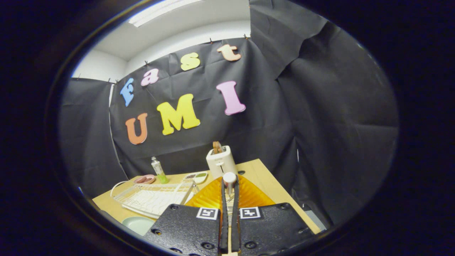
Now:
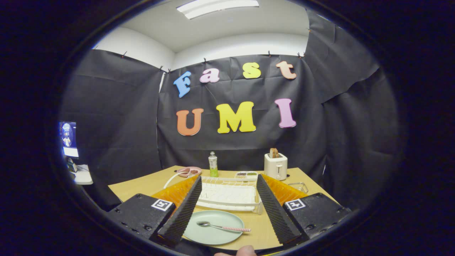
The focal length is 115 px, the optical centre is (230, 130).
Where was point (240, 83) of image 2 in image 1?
[178, 77]
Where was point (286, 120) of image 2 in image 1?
[232, 105]
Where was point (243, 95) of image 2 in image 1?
[182, 89]
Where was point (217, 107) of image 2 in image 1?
[158, 108]
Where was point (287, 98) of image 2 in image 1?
[231, 80]
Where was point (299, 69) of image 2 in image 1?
[245, 49]
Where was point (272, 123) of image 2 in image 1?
[217, 112]
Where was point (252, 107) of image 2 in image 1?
[192, 99]
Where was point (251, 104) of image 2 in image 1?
[191, 96]
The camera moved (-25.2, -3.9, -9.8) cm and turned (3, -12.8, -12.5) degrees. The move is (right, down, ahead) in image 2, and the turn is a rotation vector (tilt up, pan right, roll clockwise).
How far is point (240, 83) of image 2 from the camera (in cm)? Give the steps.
Match in image 1: (178, 77)
Lens distortion: too large to triangulate
Estimated depth ≈ 107.7 cm
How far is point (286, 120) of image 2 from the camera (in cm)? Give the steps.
Match in image 1: (232, 105)
Lens distortion: too large to triangulate
Estimated depth ≈ 95.7 cm
